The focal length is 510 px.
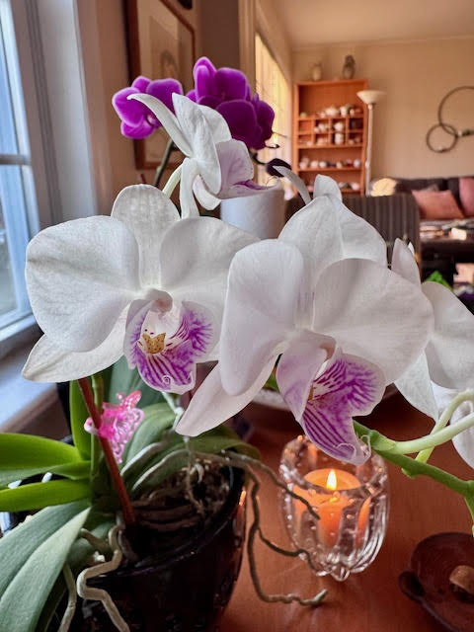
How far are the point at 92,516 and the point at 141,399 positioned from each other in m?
0.13

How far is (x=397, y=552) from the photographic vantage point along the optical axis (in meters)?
0.56

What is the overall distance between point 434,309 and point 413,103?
6.08m

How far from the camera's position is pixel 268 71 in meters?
3.86

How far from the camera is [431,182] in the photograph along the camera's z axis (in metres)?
5.42

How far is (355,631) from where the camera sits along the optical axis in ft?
1.53

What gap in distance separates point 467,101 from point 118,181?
5.43 m

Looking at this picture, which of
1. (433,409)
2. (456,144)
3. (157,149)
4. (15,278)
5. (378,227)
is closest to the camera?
(433,409)

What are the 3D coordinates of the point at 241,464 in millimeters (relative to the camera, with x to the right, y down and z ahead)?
(4, 126, 436)

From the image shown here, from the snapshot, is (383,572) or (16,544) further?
(383,572)

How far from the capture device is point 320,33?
4875 mm

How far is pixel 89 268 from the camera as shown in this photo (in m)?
0.21

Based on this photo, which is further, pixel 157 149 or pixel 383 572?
pixel 157 149

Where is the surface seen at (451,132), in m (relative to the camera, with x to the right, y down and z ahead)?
(2.30, -1.96, 5.51)

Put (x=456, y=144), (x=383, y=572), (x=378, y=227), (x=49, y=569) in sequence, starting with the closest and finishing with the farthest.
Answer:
(x=49, y=569) → (x=383, y=572) → (x=378, y=227) → (x=456, y=144)

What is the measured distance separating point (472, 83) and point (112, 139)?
216 inches

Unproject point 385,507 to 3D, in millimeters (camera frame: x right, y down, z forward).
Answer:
(153, 196, 529)

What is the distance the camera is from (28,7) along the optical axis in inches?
37.9

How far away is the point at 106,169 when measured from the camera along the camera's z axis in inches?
42.1

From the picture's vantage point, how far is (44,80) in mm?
998

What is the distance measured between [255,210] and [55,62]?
0.48m

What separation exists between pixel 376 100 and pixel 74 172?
4.59m

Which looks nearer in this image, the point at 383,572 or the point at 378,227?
the point at 383,572
